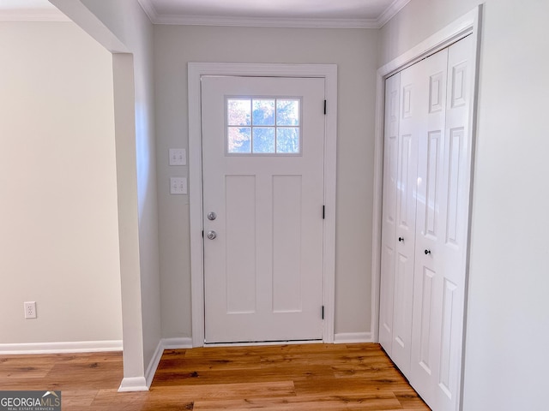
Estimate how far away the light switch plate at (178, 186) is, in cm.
262.3
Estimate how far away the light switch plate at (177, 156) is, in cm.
260.5
